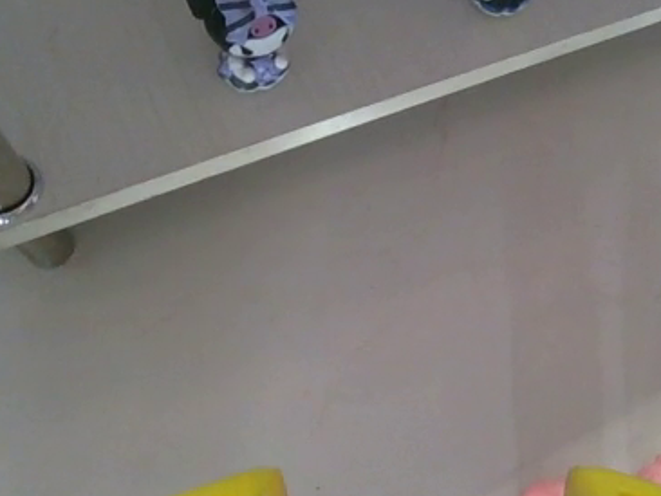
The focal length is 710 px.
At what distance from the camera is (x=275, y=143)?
0.325 metres

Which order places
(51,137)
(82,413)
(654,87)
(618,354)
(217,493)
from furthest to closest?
(654,87), (618,354), (82,413), (51,137), (217,493)

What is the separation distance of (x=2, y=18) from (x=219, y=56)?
0.330ft

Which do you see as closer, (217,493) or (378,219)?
(217,493)

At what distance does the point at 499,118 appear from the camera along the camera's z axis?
0.409m

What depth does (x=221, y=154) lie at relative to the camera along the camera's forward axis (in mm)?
316

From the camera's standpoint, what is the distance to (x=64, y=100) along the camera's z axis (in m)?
0.321

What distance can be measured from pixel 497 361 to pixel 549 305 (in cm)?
4.3

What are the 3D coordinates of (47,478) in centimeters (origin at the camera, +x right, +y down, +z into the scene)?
(-12.2, 10.0, 32.4)

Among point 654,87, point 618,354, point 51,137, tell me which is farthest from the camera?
point 654,87

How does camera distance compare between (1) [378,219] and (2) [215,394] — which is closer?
(2) [215,394]

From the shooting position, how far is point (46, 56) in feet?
1.078

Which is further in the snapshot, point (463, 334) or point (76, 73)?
point (463, 334)

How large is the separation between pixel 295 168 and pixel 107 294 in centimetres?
11.4

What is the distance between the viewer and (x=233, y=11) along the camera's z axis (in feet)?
0.922

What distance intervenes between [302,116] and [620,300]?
0.643ft

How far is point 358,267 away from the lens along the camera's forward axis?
0.369 m

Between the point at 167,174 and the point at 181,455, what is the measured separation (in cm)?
12.7

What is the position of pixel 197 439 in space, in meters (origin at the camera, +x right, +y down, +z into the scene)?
(-0.060, 0.087, 0.334)

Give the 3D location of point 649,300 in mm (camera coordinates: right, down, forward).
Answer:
(174, 29, 371)

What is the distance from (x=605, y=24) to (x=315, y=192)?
178 mm

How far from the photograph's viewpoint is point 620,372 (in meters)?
0.355

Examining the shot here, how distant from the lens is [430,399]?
34.5 cm
